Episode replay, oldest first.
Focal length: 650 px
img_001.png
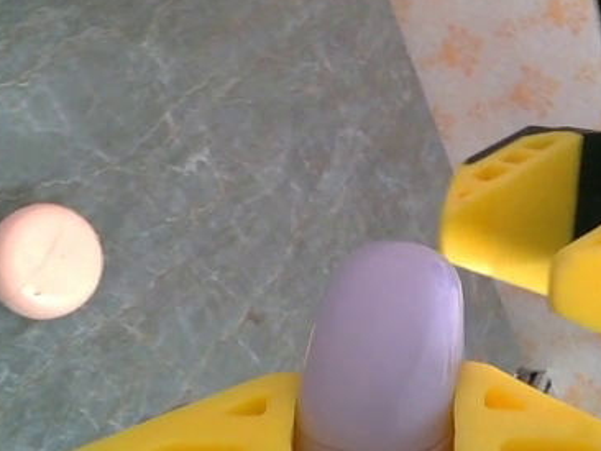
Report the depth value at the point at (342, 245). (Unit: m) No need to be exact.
0.49 m

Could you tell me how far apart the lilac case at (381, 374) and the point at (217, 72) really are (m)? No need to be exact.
0.37 m

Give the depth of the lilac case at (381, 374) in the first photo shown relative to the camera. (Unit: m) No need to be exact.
0.08 m

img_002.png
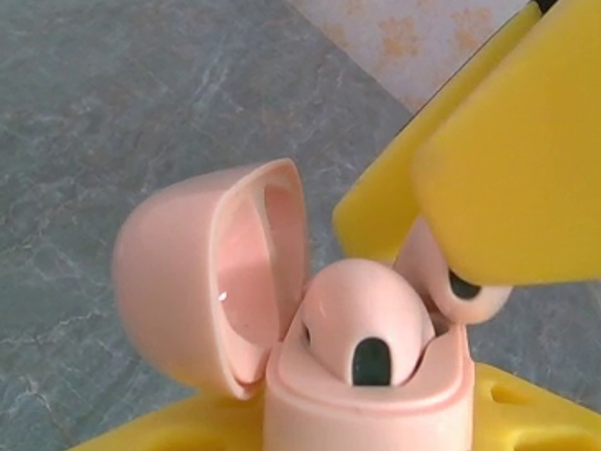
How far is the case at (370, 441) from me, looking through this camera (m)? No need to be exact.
0.06 m

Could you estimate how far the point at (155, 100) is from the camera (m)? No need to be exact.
0.48 m

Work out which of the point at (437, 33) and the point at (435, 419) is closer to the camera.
the point at (435, 419)

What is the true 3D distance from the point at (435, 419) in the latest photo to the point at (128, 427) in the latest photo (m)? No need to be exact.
0.04 m

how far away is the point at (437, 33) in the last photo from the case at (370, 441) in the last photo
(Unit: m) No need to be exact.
0.70 m

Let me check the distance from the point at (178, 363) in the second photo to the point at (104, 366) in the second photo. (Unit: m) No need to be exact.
0.28 m

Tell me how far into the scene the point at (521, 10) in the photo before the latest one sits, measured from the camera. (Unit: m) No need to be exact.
0.64 m

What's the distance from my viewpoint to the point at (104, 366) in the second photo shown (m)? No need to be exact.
0.32 m

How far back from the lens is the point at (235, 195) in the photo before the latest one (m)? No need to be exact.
0.41 m

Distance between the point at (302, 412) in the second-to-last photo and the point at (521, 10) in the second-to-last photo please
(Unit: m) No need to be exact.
0.66 m

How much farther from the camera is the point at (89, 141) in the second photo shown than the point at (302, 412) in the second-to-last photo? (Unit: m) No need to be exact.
0.34 m

